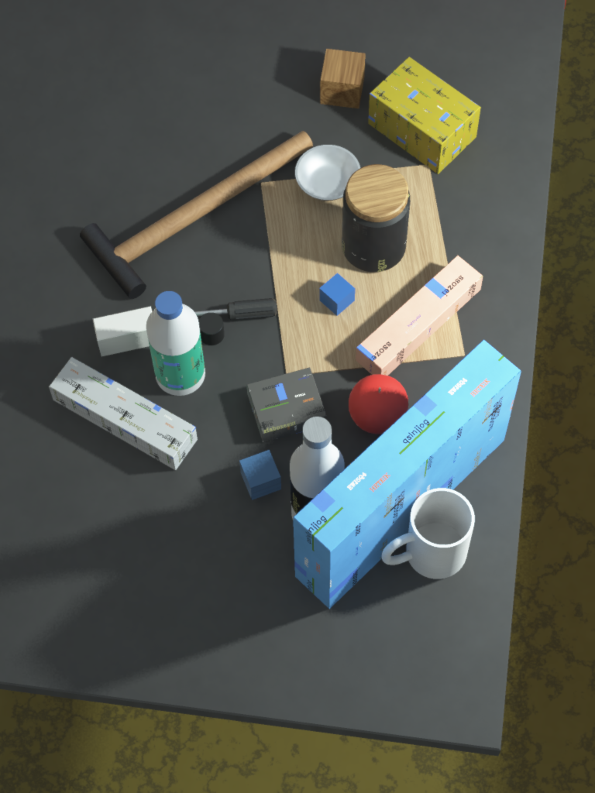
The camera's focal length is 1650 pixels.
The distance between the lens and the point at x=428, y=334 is 6.6 ft.
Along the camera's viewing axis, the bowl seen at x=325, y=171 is 7.0 ft out.
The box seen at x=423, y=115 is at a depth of 6.9 ft.
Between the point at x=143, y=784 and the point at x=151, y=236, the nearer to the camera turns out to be the point at x=151, y=236.
